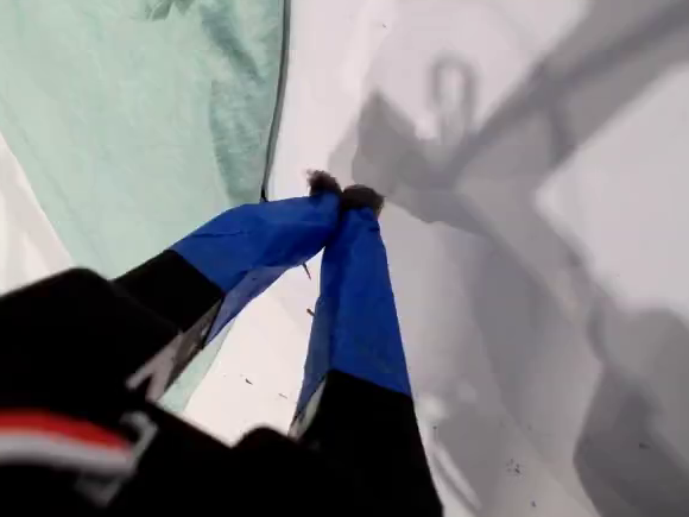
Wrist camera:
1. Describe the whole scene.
A black gripper with blue-covered fingers reaches down over a white surface, its dark fingertips close together. Pale green fabric lies at the upper left, and grey shadows fall across the right side. A few small dark specks are scattered on the white surface.
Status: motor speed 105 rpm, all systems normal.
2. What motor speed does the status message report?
The reported motor speed is 105 rpm.
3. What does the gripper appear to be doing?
It seems to be handling or picking at a piece of fabric on a white surface.
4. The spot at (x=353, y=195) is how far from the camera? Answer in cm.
19.0
